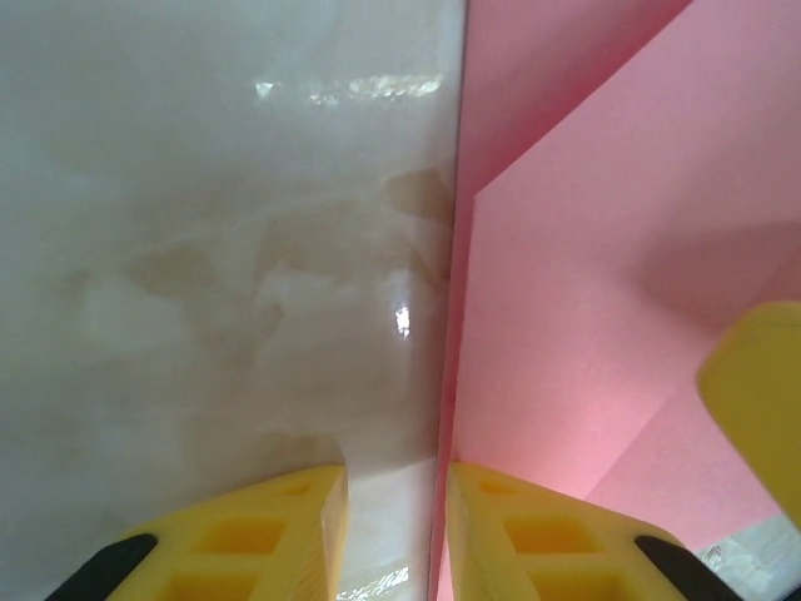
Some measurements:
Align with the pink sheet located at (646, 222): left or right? right
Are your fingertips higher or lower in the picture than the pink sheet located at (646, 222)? lower
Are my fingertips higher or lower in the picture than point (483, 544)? higher
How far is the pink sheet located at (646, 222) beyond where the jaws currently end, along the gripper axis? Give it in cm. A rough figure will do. 3
